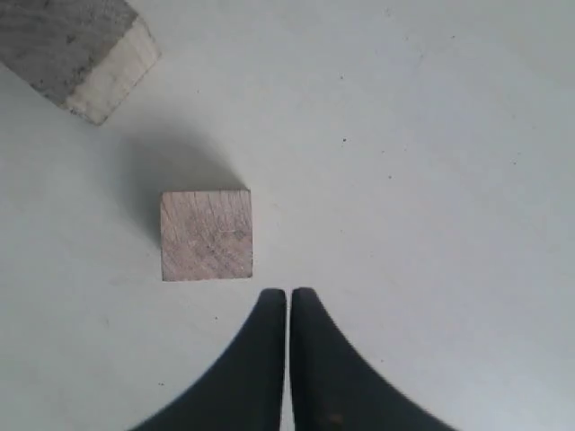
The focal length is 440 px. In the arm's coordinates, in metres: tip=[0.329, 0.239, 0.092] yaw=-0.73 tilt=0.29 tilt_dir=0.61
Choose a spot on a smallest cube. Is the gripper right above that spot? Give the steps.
Smallest cube: pixel (207, 233)
Where the gripper would land: (266, 242)
Gap right in the image ≈ -0.027 m
Gap up in the image ≈ 0.011 m
Image right, in the arm's axes = (cos(yaw), sin(yaw)) = (cos(-0.73), sin(-0.73)) = (0.745, -0.667)
Image up, in the arm's axes = (-sin(yaw), cos(yaw)) = (0.667, 0.745)
Move = gap right × image right + gap up × image up = -0.027 × (0.745, -0.667) + 0.011 × (0.667, 0.745) = (-0.013, 0.026) m
Goal = tip + move = (0.329, 0.239) + (-0.013, 0.026) = (0.316, 0.265) m
Distance to move = √((-0.013)² + 0.026²) = 0.029 m
Lined up (within 0.02 m)? 0.029 ≥ 0.02, so no
